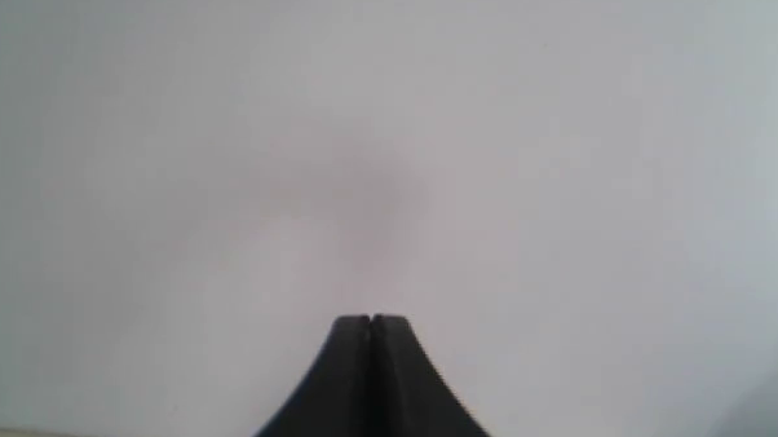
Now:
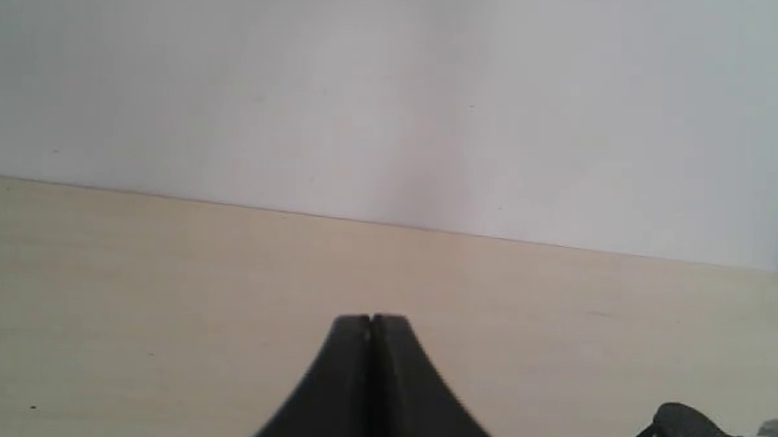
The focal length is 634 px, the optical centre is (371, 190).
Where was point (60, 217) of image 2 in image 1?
out of view
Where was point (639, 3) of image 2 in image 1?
[504, 247]
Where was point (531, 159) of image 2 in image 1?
hidden
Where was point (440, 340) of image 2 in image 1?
out of view
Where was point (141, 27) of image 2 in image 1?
[1, 255]
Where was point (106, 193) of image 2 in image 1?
out of view
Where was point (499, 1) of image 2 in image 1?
[379, 241]
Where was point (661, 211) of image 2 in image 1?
[526, 432]
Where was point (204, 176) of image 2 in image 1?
[50, 406]
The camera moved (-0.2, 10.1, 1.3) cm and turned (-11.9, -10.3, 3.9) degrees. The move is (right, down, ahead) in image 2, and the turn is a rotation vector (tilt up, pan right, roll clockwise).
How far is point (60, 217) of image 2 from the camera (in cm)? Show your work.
In image 1: out of view, so can't triangulate
Depth ≈ 58.2 cm
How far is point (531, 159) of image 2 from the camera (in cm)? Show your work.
In image 1: hidden, so can't triangulate
Depth ≈ 76.3 cm
